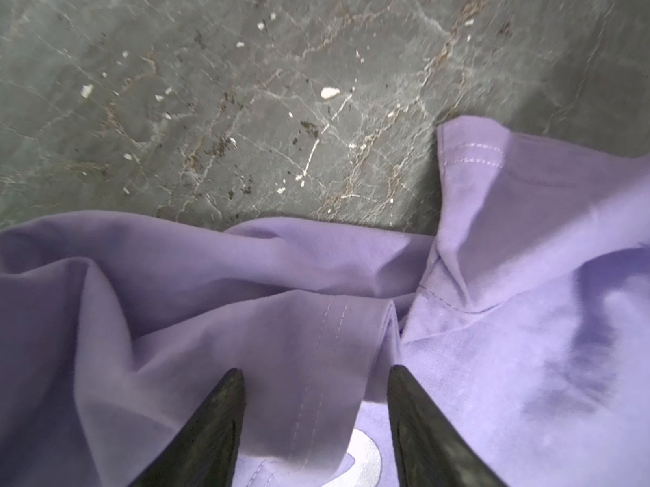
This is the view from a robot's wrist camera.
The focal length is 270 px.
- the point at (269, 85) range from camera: 13.3 cm
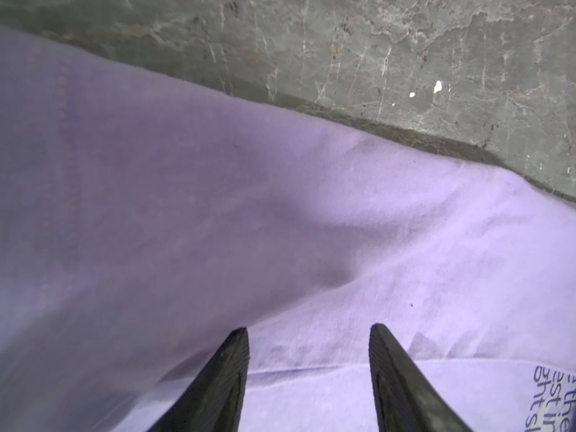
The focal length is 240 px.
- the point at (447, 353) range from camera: 13.9 cm
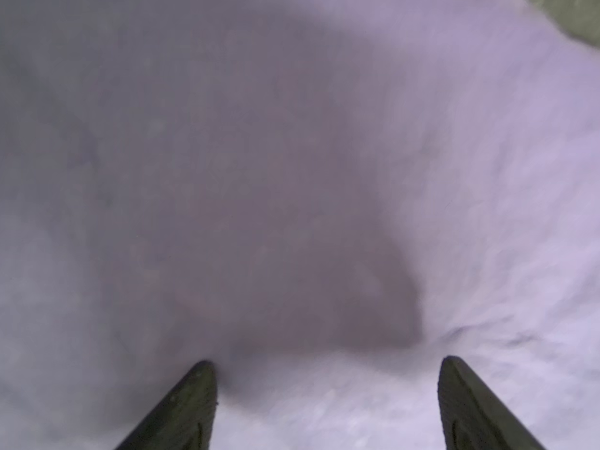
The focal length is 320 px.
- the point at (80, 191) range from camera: 8.8 cm
